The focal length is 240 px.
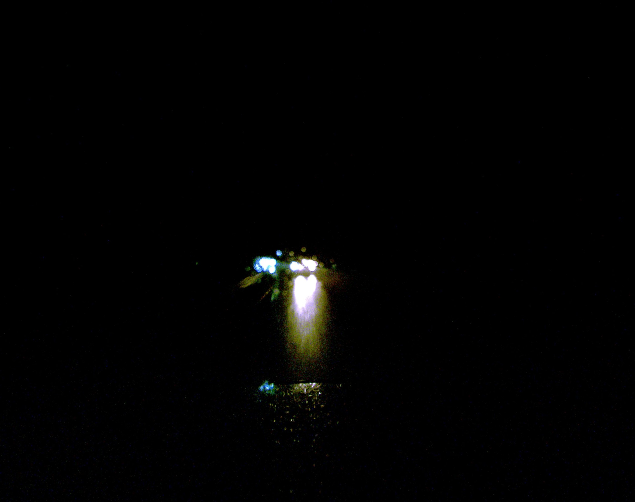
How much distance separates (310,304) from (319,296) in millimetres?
1459

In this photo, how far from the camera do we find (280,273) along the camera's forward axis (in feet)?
83.2

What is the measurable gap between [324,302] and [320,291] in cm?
278

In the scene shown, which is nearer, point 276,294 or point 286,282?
point 276,294

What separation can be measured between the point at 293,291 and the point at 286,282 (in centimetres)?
419

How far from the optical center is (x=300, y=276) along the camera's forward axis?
22448 millimetres

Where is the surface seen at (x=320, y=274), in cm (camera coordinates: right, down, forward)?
(29, 217, 2232)

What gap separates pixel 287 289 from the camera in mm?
12692

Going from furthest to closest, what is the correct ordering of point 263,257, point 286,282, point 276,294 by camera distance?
1. point 263,257
2. point 286,282
3. point 276,294

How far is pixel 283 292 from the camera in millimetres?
11937

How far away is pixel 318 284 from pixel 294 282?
2.57m

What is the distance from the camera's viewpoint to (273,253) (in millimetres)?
65897

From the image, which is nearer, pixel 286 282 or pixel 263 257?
pixel 286 282

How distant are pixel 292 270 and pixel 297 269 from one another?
21.4ft

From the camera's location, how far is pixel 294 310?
759cm

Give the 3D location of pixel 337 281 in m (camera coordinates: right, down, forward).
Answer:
(1.34, 2.03, 15.76)

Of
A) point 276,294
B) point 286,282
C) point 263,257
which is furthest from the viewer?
point 263,257

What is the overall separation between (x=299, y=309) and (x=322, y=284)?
6935mm

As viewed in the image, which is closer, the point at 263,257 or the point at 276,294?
the point at 276,294

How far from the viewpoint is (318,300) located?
9.15m

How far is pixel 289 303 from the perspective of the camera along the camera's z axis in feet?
29.0

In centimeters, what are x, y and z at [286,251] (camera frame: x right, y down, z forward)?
(-765, 3, 5946)

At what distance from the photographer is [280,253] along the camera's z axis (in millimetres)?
64261
